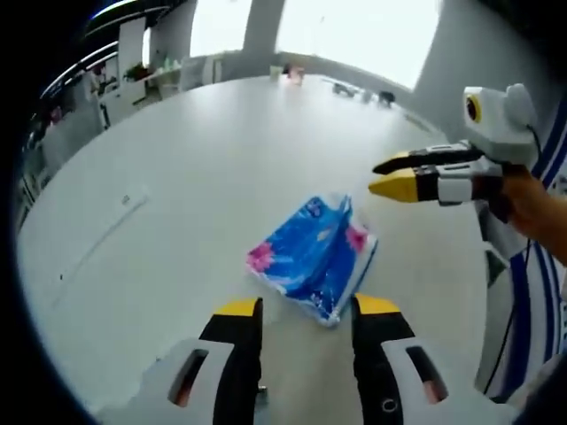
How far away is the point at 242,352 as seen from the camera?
59mm

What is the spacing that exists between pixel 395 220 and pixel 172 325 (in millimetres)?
329

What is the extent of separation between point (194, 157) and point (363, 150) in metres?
0.362

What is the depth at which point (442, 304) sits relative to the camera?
0.190 m

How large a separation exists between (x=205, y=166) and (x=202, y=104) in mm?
374

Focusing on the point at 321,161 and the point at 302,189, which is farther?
the point at 321,161

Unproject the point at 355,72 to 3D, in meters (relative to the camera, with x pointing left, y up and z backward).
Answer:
(-0.575, 1.541, -1.480)

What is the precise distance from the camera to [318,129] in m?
0.430

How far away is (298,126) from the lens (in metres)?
0.423

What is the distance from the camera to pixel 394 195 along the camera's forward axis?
0.155m

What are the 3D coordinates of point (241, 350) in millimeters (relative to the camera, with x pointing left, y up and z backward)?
(25, -54, -61)

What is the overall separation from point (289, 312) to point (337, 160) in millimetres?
286

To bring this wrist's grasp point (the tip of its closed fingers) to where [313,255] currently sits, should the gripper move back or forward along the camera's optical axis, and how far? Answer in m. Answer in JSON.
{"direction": "forward", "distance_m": 0.061}

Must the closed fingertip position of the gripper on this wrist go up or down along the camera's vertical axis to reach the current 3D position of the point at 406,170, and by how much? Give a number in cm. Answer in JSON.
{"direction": "up", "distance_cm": 9.4}

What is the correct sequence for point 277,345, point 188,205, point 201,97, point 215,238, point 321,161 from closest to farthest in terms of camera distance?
point 277,345
point 215,238
point 188,205
point 321,161
point 201,97

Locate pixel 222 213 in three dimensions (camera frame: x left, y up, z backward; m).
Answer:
(0.099, 0.006, -0.224)

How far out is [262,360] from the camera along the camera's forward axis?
0.431 feet

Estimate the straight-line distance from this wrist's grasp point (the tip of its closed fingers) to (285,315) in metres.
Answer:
0.060

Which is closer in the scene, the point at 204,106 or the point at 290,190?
the point at 290,190

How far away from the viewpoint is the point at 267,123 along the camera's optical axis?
40.8 centimetres

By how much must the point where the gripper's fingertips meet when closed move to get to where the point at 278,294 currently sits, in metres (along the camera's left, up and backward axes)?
(0.020, -0.026, -0.052)

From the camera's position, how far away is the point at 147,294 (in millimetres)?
139

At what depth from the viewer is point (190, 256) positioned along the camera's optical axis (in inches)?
7.13

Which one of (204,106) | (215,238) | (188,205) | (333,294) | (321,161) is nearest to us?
(333,294)

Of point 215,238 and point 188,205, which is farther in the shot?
point 188,205

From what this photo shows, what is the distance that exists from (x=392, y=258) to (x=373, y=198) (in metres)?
0.111

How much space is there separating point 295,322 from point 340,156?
1.031 feet
